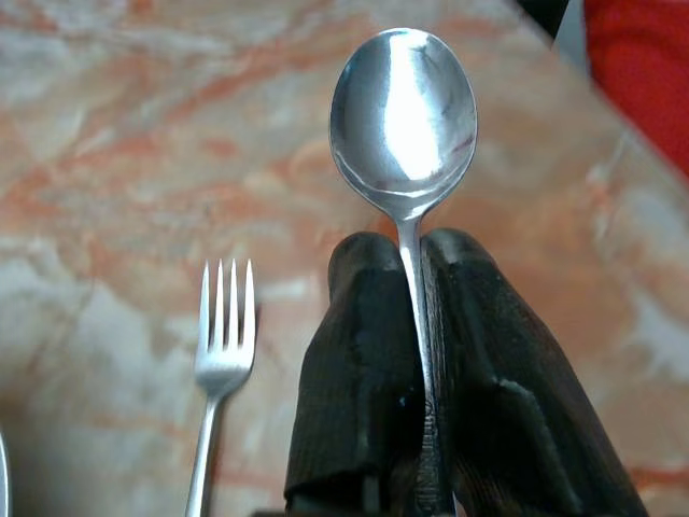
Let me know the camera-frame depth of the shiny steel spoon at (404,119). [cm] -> 11.8 centimetres
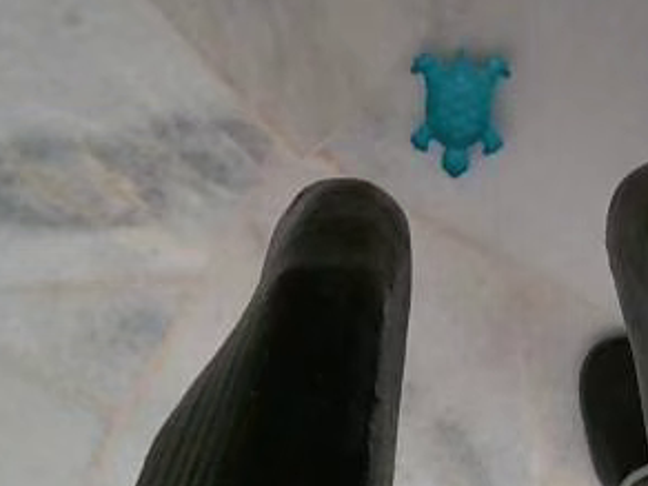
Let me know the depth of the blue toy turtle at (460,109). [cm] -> 64.9 centimetres
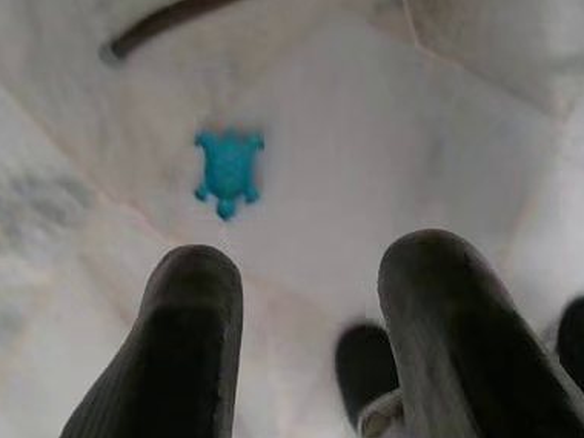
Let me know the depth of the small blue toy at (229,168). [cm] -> 64.2 centimetres
